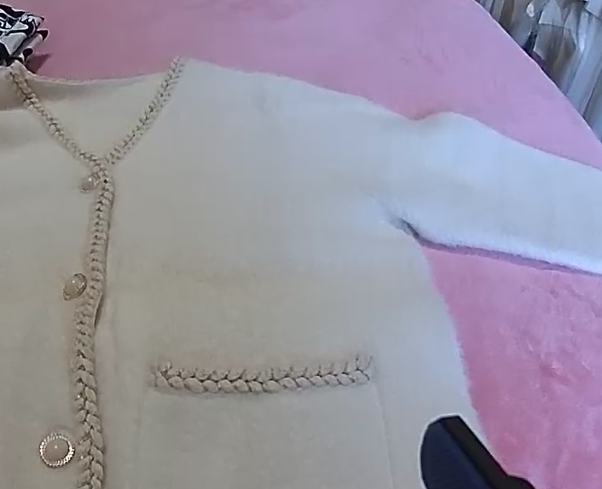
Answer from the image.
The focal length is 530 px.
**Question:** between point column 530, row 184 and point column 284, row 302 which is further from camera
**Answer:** Point column 530, row 184 is the farther one.

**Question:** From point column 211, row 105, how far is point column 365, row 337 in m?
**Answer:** Roughly 0.310 m in a straight line.

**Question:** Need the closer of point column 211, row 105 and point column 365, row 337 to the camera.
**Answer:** Point column 365, row 337, I think.

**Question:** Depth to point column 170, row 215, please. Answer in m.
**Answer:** Around 0.419 m.

